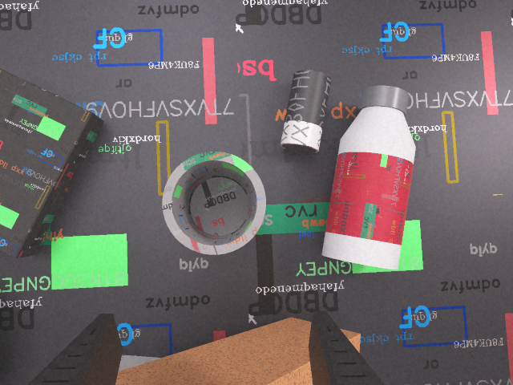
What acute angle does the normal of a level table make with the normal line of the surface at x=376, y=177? 12 deg
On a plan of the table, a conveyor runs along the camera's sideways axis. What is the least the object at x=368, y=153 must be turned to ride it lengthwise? 80 deg
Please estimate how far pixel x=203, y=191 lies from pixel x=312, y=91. 9.8 centimetres
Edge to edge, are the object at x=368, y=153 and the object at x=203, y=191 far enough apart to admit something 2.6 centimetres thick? Yes
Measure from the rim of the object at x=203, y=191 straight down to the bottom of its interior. 6.0 centimetres
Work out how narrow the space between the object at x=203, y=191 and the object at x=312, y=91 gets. 3.2 centimetres
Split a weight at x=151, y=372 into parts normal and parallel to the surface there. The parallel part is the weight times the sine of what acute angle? 90 deg
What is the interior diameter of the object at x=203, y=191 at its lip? 4.6 centimetres
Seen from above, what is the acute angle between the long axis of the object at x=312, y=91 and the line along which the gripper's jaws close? 79 deg
